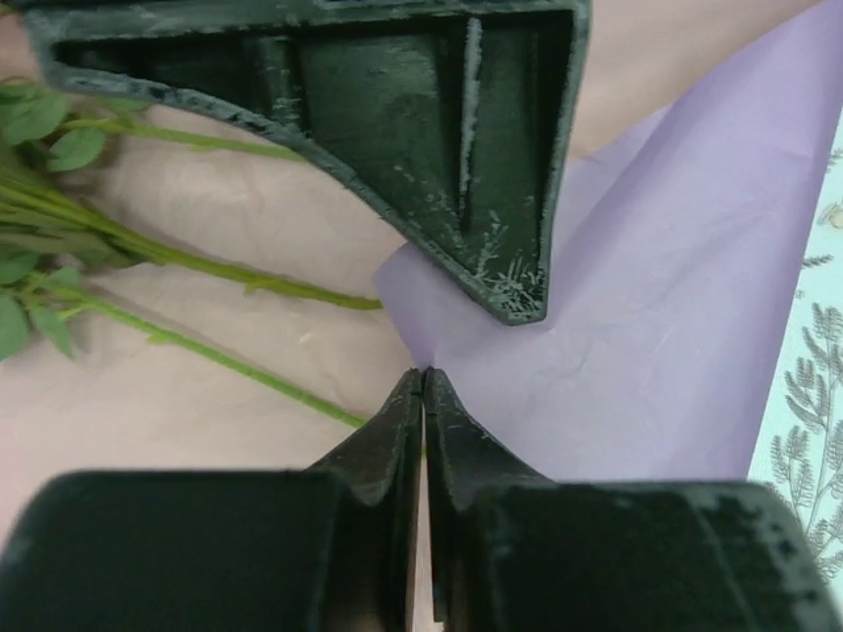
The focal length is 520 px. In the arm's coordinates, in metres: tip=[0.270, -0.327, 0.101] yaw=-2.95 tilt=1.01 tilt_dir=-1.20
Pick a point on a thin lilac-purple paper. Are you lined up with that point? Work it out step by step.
Thin lilac-purple paper: pixel (642, 375)
Where the gripper would land if lowered straight down: (476, 383)
Offset right in the image ≈ 0.070 m
Offset up in the image ≈ 0.003 m
Image right, in the arm's axes = (cos(yaw), sin(yaw)) = (cos(-2.95), sin(-2.95)) = (-0.982, -0.190)
Image up, in the arm's axes = (-sin(yaw), cos(yaw)) = (0.190, -0.982)
Move = offset right · image right + offset up · image up = 0.070 · (-0.982, -0.190) + 0.003 · (0.190, -0.982) = (-0.068, -0.016) m
Target = tip + move = (0.270, -0.327) + (-0.068, -0.016) = (0.202, -0.343) m
Distance to move = √((-0.068)² + (-0.016)²) = 0.070 m
Lined up (within 0.02 m)? 0.070 ≥ 0.02, so no
